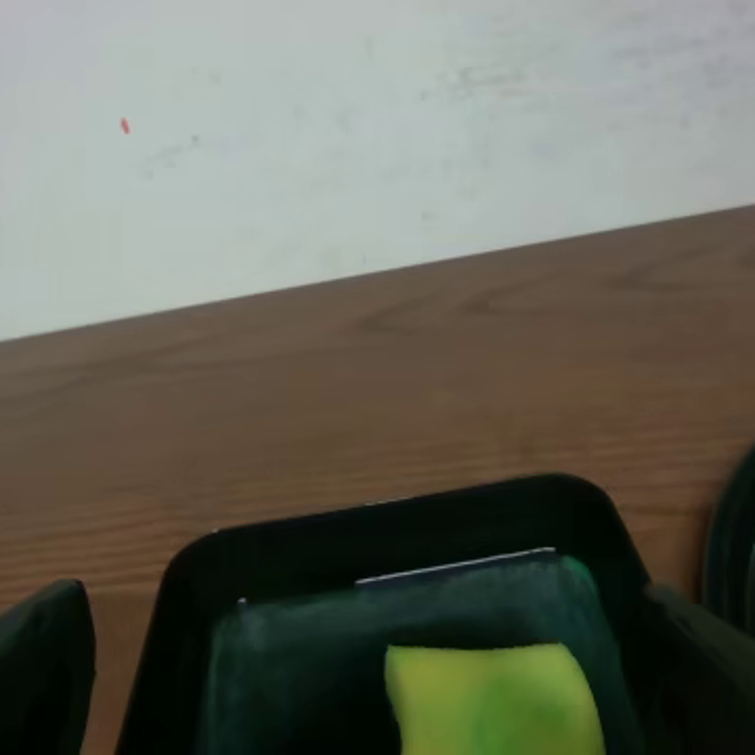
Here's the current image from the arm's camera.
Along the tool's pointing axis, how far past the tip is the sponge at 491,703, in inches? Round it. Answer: 3 inches.
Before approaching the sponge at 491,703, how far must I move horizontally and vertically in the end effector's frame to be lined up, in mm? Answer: Right by 45 millimeters, down by 124 millimeters.
